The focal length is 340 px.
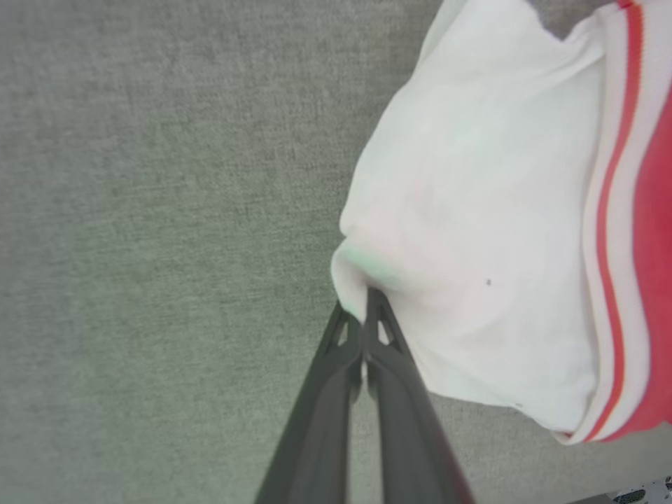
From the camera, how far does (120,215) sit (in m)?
0.10

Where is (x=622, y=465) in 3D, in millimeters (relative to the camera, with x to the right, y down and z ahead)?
(137, 104, 149)

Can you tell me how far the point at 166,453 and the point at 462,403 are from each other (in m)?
0.11

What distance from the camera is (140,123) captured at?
9.8cm

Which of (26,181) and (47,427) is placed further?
(47,427)

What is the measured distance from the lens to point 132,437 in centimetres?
13.1

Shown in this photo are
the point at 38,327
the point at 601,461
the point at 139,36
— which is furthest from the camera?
the point at 601,461

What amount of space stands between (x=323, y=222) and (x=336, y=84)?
3.9 centimetres

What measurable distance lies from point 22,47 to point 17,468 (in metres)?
0.15

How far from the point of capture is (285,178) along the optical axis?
0.10 meters

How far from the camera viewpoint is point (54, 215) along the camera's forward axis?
0.11 metres

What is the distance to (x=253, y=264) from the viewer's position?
10.9 cm

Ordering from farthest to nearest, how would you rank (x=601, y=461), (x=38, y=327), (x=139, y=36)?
(x=601, y=461) → (x=38, y=327) → (x=139, y=36)

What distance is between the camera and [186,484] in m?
0.14

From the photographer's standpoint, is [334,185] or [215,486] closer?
[334,185]

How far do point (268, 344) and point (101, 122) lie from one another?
0.08 metres

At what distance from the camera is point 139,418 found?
12.8 centimetres

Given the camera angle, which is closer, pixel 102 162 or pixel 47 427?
pixel 102 162

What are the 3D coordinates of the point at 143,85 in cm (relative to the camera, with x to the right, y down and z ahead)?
(-5.2, -4.5, 9.5)

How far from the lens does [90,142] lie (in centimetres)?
10.0

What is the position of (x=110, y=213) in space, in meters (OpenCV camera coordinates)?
(-0.066, -0.011, 0.105)

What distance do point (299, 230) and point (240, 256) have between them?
20mm
